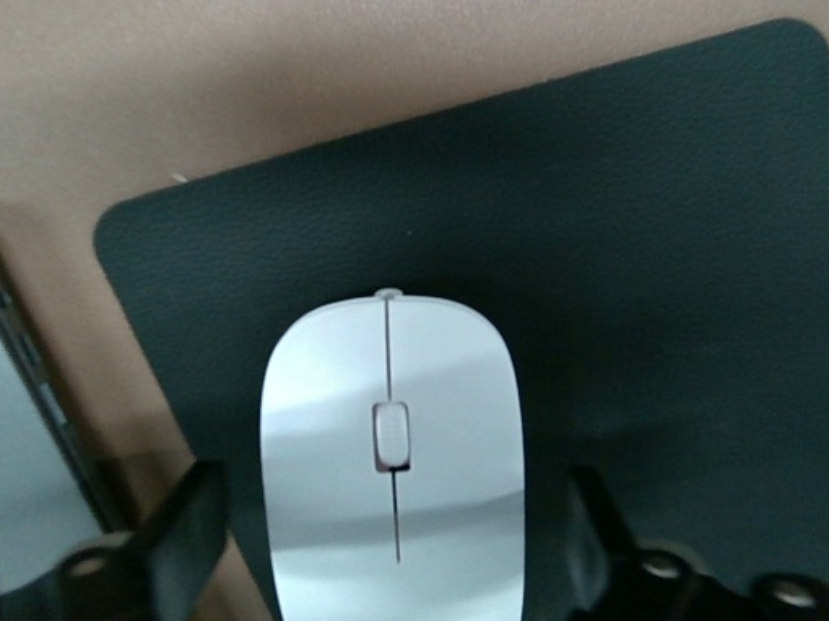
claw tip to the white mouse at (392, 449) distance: 3.1 cm
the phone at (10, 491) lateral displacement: Left by 9.0 cm
